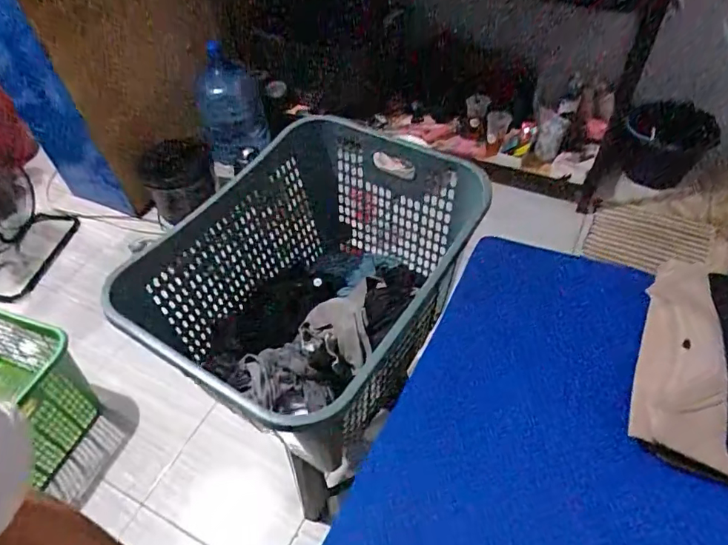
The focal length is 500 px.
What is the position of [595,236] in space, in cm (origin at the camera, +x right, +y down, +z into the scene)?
(85.4, -13.3, 183.7)

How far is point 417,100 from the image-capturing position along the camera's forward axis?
6.574 ft

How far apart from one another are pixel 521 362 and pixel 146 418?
4.139 ft

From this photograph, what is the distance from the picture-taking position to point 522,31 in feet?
5.532

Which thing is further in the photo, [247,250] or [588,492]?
[247,250]

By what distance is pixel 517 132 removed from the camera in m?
1.886

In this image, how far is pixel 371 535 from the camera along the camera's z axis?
2.224ft

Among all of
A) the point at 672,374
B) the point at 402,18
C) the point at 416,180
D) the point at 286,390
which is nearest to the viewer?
the point at 672,374

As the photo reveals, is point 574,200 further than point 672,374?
Yes

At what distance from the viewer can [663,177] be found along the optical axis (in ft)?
5.882

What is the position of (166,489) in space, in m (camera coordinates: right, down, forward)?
(-0.553, 0.607, 1.395)

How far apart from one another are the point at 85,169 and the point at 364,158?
150.4 cm

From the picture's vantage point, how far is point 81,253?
6.124ft

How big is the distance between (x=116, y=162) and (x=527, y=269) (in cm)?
177.1

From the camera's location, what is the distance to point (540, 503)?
64.8cm

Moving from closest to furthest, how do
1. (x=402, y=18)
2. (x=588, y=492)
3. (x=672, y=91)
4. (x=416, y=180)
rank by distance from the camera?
(x=588, y=492) → (x=416, y=180) → (x=402, y=18) → (x=672, y=91)

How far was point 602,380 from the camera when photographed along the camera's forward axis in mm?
657

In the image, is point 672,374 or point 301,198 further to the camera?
point 301,198

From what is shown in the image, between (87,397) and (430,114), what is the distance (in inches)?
61.77

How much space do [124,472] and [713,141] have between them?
7.096 ft

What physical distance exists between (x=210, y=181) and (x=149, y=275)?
3.515 feet

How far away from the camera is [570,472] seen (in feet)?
2.104

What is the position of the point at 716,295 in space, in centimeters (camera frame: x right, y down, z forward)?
(44.6, 2.9, 63.1)
